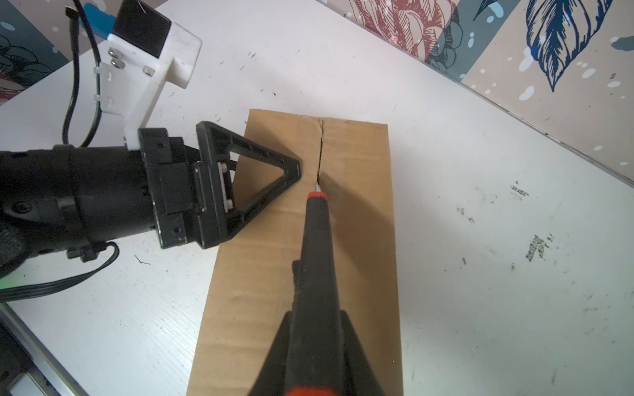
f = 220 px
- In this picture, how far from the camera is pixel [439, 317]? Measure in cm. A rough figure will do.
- approximately 31 cm
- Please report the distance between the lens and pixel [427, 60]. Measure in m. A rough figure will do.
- approximately 0.50 m
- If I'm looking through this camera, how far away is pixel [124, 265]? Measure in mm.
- approximately 296 mm
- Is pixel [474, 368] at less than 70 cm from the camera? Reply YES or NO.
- YES
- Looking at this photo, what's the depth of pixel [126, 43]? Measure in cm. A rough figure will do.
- approximately 14 cm
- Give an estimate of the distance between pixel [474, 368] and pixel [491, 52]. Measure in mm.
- approximately 503 mm
